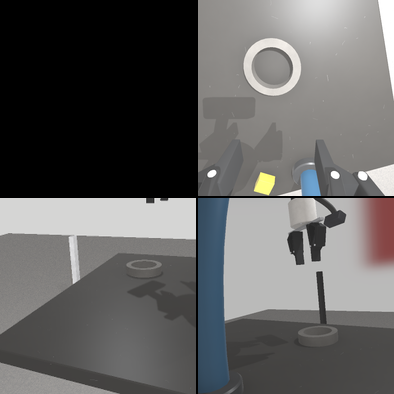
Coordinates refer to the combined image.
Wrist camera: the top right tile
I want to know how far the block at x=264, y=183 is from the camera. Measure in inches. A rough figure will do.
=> About 15 in.
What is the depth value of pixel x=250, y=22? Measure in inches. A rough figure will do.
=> About 10 in.
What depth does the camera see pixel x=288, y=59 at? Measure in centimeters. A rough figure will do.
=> About 29 cm.
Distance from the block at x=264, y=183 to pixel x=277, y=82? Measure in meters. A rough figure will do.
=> About 0.27 m.
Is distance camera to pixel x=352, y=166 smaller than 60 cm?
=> Yes.
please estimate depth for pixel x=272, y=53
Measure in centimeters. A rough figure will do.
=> About 28 cm.
